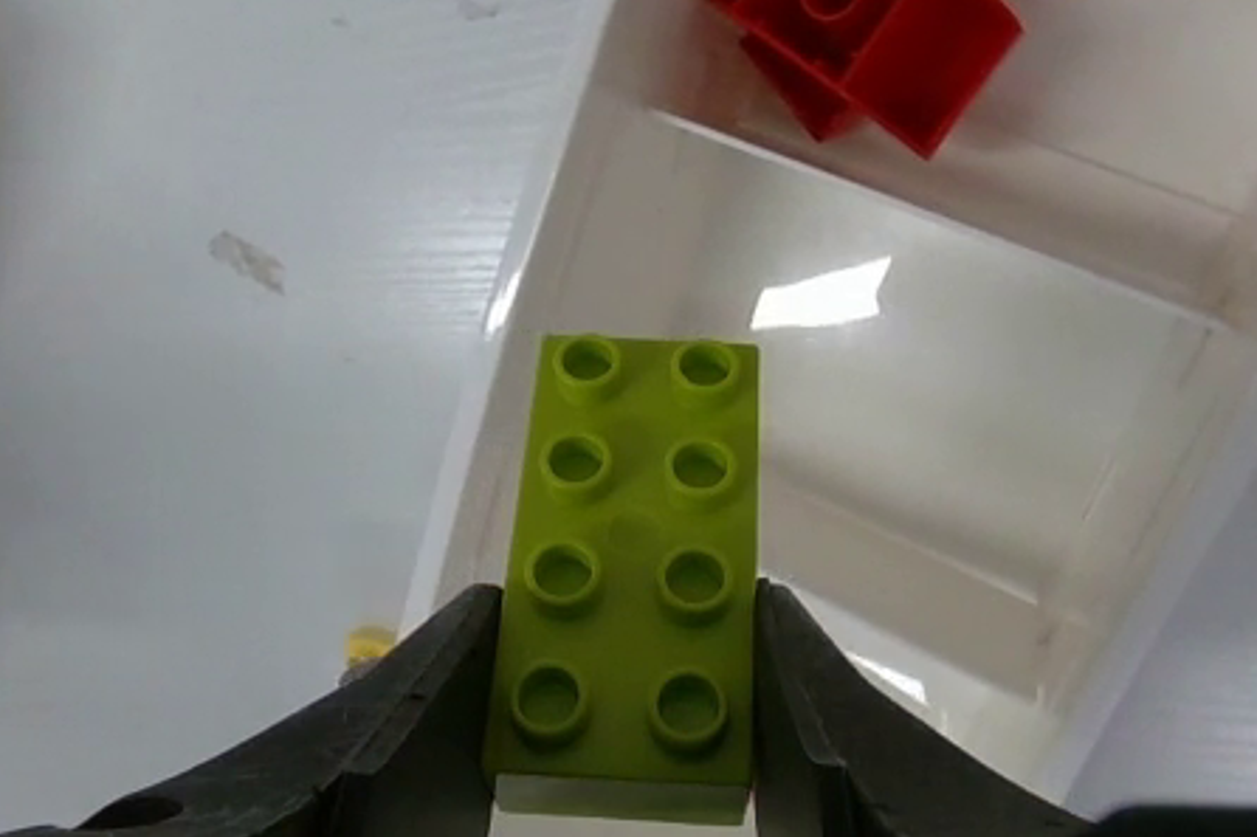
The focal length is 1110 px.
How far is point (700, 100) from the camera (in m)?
0.260
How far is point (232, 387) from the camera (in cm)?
37.7
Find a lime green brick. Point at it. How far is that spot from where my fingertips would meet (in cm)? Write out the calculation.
Where the fingertips would meet: at (623, 610), depth ≈ 14.9 cm
Lime green brick: at (621, 717), depth ≈ 12.9 cm
Ahead = object depth − fingertip depth = 12.9 − 14.9 = -2.0 cm
Right of the fingertips ≈ 0.0 cm
Down from the fingertips ≈ 1.0 cm
Total distance = √(ahead² + right² + down²) = √((-2.0)² + 0.0² + 1.0²) = 2.2 cm
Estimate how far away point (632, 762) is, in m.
0.126
